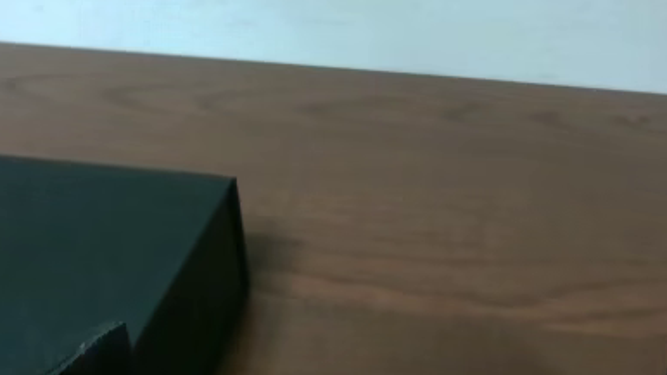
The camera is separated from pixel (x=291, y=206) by 41.6 cm.
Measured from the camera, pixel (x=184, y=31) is 62.5 cm away.
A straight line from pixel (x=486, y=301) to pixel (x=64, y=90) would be 46.0 cm long.
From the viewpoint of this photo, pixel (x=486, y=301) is 33.2 cm away.
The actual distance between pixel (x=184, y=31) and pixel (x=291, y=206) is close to 30.7 cm.
